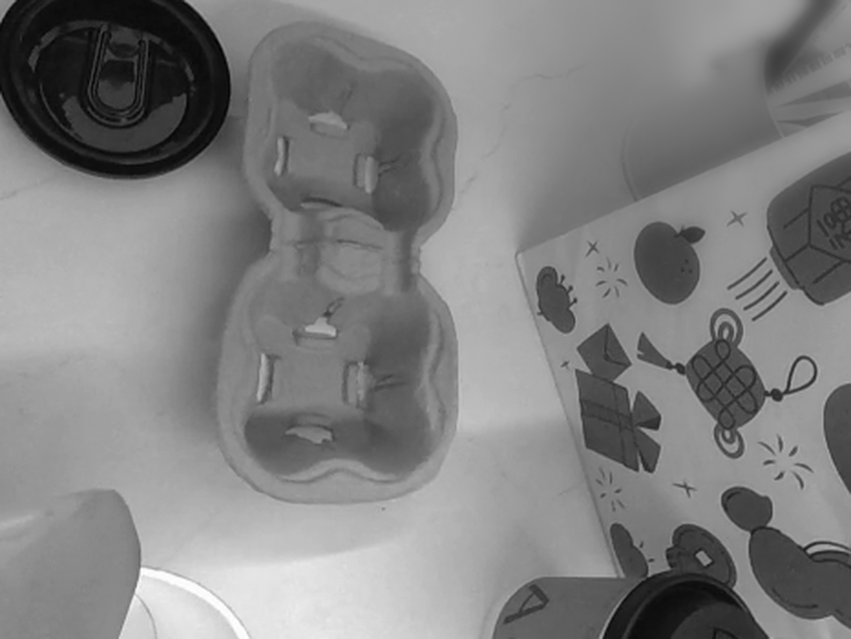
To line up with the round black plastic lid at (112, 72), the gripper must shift left.
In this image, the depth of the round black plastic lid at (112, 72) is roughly 314mm.
